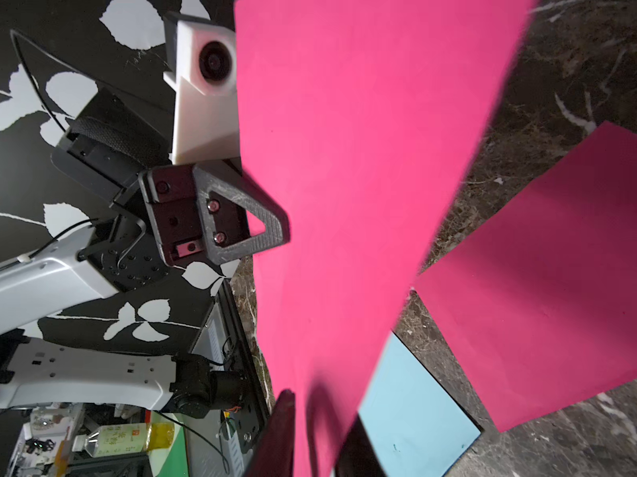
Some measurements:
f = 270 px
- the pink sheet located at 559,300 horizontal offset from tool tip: Right: 20 centimetres.
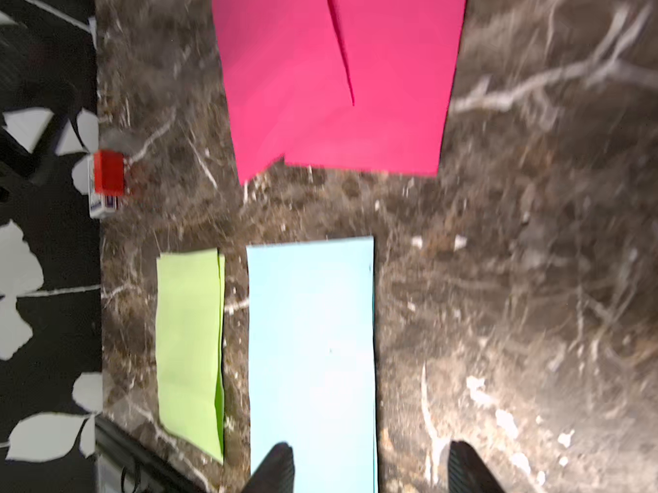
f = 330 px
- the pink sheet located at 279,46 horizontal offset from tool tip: Left: 8 centimetres.
